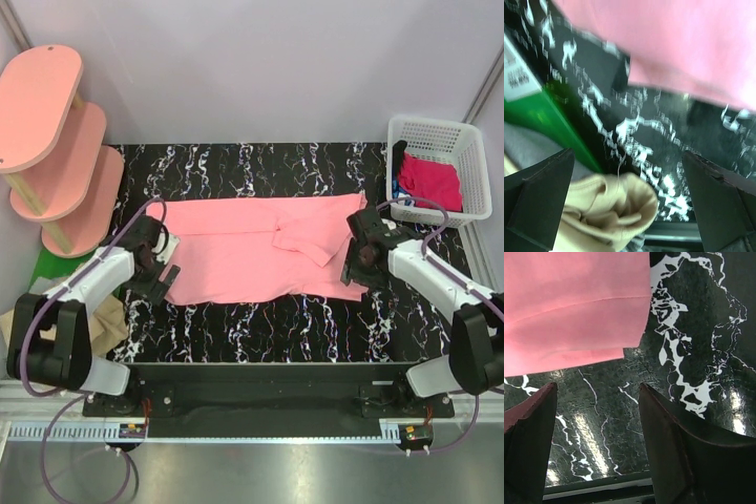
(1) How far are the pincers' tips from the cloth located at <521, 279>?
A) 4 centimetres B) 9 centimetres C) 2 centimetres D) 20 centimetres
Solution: B) 9 centimetres
